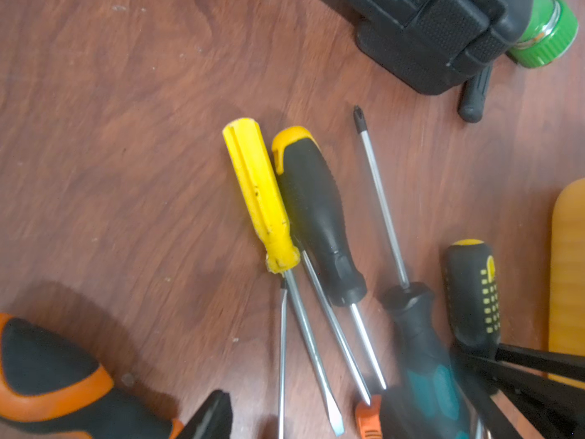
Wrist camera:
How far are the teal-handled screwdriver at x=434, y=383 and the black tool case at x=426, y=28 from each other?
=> about 0.174 meters
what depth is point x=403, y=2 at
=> about 0.138 meters
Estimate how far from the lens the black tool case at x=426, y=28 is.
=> about 0.144 meters
